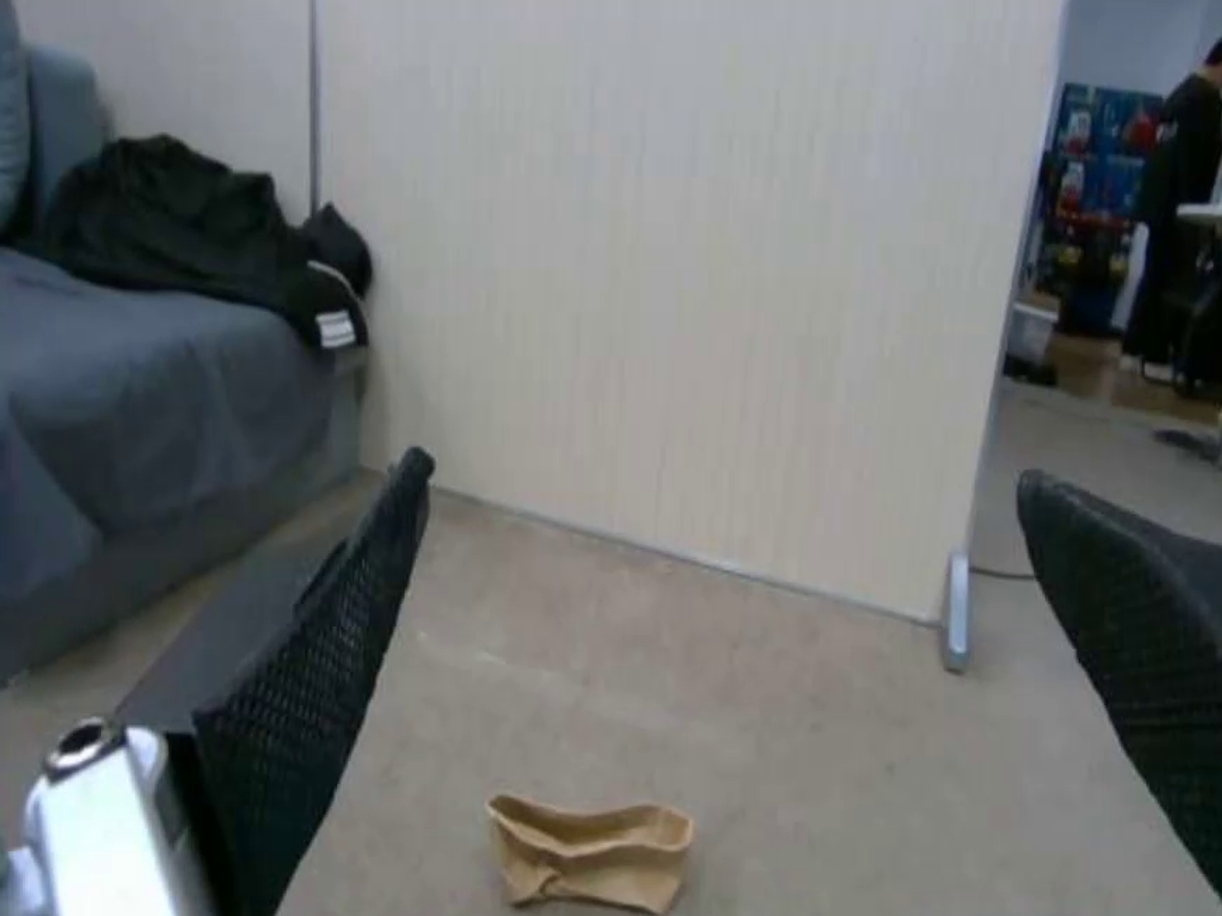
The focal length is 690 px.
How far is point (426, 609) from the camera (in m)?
1.063
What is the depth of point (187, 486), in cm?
93.4
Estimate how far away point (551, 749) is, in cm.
85.0
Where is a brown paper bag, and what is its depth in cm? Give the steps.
Location: (620, 856)
Endpoints: (496, 849), (684, 861)
Size in pixels = sqrt((684 - 496)^2 + (861 - 849)^2) = 188 px
Actual size ≈ 18.2 cm
Depth = focal length * actual size / size in pixels = 690 * 18.2 / 188 = 66.8 cm
